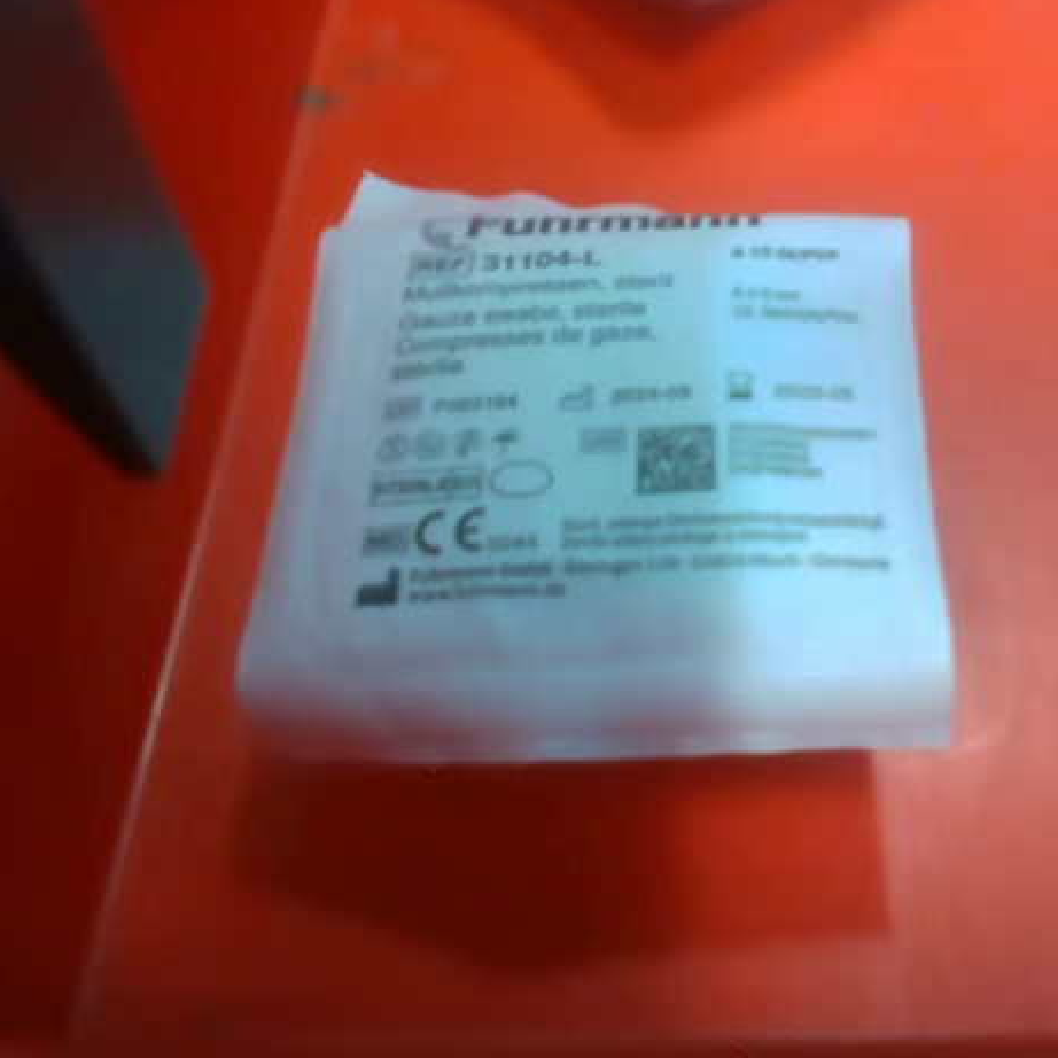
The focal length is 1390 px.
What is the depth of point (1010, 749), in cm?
15.7
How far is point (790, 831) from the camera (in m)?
0.152
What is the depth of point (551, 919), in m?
0.147
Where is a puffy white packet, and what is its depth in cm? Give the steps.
Location: (643, 535)
Opposite edges: (286, 464), (931, 510)
Apparent size = sqrt((931 - 286)^2 + (510 - 464)^2) = 647 px
Real size: about 6.9 cm
Distance = focal length * real size / apparent size = 1390 * 6.9 / 647 = 14.8 cm
